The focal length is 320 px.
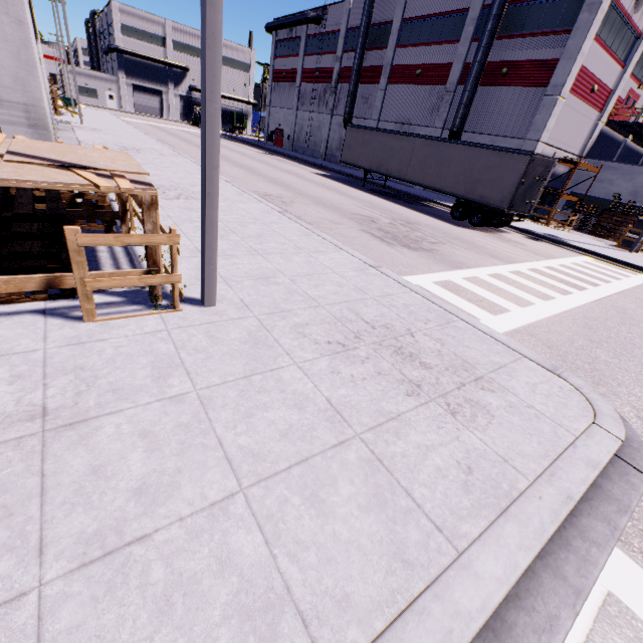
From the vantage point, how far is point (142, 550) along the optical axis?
2129 mm

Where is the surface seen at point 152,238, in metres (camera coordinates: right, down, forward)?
(-2.10, -1.03, 3.99)

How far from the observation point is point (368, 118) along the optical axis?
33.4m

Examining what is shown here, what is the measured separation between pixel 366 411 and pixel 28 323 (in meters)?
4.15

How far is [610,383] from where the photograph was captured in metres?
5.72

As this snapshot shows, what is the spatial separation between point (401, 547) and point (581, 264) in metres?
16.9

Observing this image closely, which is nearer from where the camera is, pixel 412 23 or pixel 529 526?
pixel 529 526

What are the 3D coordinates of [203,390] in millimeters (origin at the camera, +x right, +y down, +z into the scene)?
(-1265, 738, 3445)

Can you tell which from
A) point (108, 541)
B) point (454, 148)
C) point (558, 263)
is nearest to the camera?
point (108, 541)

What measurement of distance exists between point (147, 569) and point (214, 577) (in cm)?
43

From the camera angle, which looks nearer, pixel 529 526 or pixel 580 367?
pixel 529 526

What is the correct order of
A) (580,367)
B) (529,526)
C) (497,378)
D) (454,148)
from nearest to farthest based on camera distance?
(529,526), (497,378), (580,367), (454,148)

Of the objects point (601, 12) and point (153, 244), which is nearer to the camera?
point (153, 244)

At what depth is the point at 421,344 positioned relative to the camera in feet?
16.9

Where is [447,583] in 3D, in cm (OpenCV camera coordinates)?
(89, 185, 227)

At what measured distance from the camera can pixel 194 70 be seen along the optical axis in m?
61.6

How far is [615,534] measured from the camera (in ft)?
10.1

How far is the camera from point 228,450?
2.88 m

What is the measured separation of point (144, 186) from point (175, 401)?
2.73 metres

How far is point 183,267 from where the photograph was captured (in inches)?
235

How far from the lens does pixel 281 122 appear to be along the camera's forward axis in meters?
46.4

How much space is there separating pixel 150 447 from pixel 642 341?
10.5m

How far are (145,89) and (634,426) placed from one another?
3124 inches
